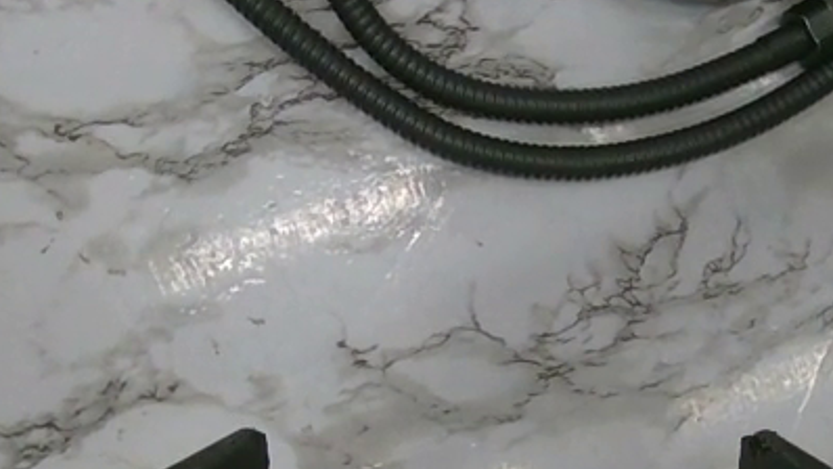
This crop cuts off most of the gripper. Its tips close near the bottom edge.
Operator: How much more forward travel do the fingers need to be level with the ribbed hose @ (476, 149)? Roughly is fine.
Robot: About 17 cm
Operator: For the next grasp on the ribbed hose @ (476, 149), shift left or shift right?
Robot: Left
